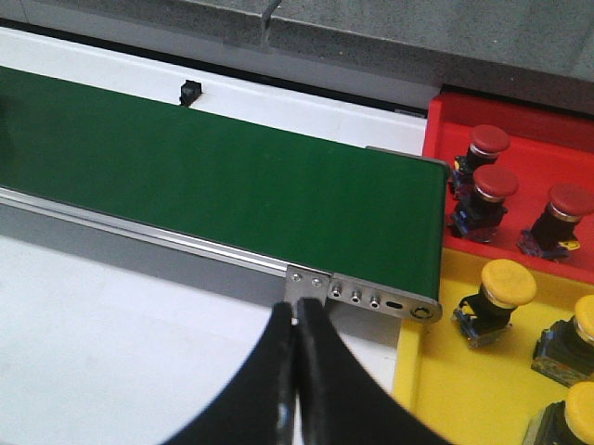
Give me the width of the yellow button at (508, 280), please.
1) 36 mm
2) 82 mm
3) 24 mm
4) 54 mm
1)
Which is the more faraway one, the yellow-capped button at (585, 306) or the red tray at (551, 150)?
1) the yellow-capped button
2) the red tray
2)
